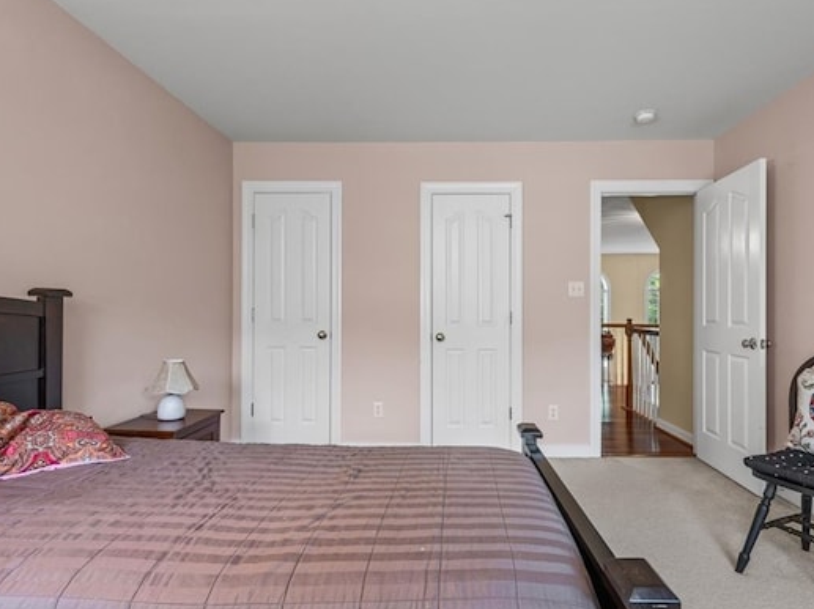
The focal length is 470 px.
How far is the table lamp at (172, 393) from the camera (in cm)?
243.0
